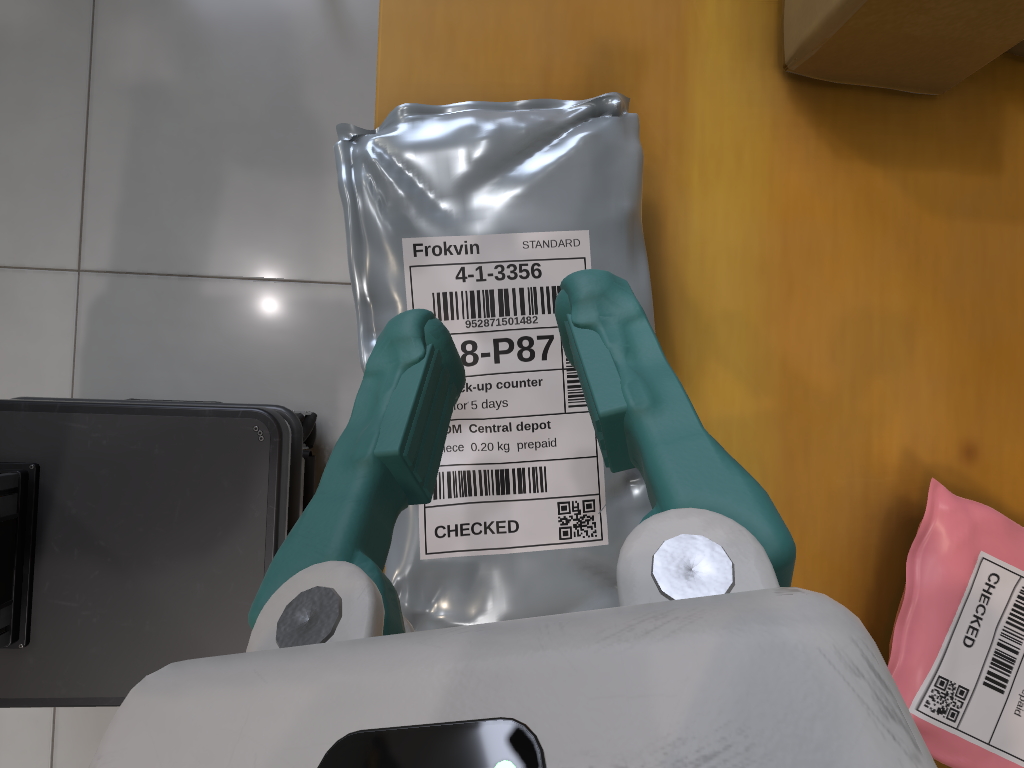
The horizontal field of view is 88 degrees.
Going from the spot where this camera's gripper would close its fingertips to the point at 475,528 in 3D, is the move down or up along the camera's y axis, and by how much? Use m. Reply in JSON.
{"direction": "down", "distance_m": 0.071}

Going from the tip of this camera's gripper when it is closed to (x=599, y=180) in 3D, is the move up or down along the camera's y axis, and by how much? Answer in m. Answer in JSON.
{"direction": "up", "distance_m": 0.073}

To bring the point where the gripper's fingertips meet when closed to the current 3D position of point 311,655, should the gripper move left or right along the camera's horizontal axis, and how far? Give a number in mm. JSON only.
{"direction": "left", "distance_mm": 19}

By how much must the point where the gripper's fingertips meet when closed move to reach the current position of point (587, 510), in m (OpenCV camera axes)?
(0.032, 0.064, 0.097)

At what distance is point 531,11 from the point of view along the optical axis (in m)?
0.255

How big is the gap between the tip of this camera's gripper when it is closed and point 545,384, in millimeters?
99

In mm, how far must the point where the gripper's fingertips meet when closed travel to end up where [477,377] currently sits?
97

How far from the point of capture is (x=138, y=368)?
951 mm

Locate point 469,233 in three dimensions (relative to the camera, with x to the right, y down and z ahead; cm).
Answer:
(-1.7, -6.2, 21.8)

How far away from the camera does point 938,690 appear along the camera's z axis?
0.227 metres

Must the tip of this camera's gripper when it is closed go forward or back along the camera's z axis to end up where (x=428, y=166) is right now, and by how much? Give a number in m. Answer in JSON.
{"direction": "forward", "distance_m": 0.095}

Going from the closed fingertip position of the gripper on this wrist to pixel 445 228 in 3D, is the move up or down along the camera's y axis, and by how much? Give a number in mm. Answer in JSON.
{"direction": "up", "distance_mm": 52}

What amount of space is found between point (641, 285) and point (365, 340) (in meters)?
0.118

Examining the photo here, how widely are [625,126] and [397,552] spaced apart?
0.203m

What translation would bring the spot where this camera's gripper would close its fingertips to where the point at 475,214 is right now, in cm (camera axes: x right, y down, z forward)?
(-1.4, -5.8, 9.6)

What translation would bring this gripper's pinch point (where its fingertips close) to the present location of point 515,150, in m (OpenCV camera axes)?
(0.002, -0.085, 0.097)

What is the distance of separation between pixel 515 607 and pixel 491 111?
8.15 inches

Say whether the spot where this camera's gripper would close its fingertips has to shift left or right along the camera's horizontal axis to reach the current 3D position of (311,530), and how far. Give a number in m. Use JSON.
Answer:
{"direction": "left", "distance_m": 0.031}

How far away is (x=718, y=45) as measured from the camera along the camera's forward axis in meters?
0.262

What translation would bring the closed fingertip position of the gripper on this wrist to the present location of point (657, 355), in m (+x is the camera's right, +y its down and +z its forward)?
(0.027, 0.007, -0.028)
